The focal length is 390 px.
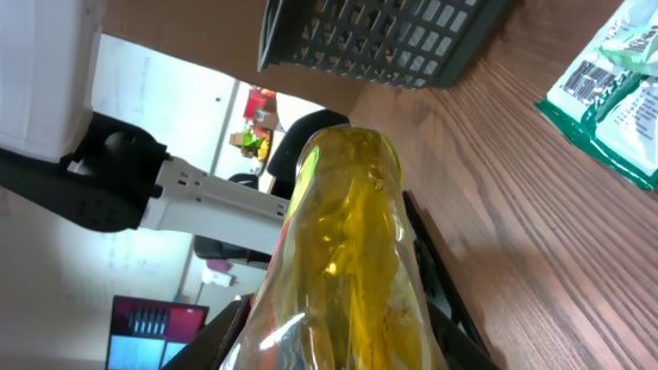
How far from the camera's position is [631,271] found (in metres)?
0.290

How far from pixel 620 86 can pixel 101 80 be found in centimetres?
263.2

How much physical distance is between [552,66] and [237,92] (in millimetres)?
2360

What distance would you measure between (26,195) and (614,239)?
0.485 meters

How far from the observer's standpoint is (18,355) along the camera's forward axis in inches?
126.61

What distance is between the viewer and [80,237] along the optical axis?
112.36 inches

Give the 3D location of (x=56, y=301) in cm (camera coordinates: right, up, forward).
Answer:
(-216.1, -92.5, 307.1)

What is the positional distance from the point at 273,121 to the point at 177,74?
2.437 feet

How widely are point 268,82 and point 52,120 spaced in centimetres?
64.4

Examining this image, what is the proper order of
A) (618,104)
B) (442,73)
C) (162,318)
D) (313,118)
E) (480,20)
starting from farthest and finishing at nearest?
(162,318)
(313,118)
(442,73)
(480,20)
(618,104)

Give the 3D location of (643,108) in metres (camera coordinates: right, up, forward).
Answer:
(0.244, 0.059, 0.292)

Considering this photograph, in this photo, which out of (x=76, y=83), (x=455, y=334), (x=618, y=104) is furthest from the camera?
(x=618, y=104)

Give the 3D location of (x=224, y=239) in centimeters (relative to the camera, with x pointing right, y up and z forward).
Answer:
(-11.1, -5.8, 41.2)

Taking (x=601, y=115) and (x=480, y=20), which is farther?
(x=480, y=20)

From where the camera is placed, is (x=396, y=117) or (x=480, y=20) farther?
(x=396, y=117)

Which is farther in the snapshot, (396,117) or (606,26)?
(396,117)

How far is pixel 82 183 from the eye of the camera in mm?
329

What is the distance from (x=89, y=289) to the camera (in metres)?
3.105

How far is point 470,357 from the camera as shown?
0.066 m

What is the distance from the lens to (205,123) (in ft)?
8.633

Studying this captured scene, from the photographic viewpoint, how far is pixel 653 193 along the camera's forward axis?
28.6 centimetres

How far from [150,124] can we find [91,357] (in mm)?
2321

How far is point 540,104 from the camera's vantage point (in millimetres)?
379
